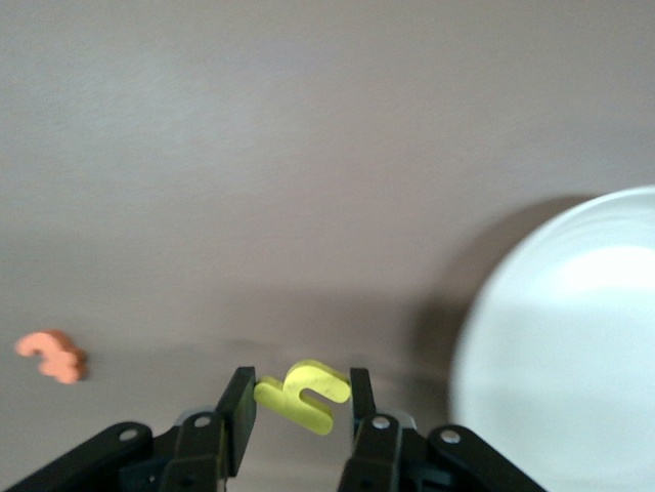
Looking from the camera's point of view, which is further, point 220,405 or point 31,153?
point 31,153

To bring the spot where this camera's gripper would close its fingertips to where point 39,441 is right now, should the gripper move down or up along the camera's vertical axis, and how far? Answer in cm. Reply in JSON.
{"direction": "down", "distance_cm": 4.1}

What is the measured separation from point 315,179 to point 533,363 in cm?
15.2

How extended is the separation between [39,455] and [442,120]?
274 mm

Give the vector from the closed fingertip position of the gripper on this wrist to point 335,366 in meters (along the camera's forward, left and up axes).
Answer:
(0.047, -0.014, -0.003)

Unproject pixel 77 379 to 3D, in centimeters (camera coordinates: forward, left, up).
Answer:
(20.4, 13.1, -6.9)

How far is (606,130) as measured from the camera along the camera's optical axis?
0.213m

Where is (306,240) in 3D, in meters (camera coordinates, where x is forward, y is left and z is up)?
(0.207, 0.012, 0.004)

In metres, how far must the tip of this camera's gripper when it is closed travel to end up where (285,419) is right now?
0.059

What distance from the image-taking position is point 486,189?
8.28 inches

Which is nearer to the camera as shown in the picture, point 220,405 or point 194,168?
point 220,405

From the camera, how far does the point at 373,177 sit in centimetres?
20.7

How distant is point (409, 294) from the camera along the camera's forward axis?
0.692ft

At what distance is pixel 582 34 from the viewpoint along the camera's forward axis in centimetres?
21.0

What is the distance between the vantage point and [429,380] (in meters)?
0.214

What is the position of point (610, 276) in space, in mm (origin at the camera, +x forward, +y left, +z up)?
(211, -150, -15)

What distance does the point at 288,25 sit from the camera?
20.1 centimetres

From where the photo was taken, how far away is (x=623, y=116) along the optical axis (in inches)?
8.39

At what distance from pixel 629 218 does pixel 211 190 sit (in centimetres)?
21.6

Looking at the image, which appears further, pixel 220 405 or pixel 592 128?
pixel 592 128

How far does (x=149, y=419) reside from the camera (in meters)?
0.207

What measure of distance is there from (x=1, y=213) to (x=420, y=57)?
228 mm

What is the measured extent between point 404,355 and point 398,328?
1.5 centimetres

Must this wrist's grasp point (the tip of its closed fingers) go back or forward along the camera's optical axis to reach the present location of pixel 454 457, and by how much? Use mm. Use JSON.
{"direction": "back", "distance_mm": 64}

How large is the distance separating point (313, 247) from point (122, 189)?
0.102 metres
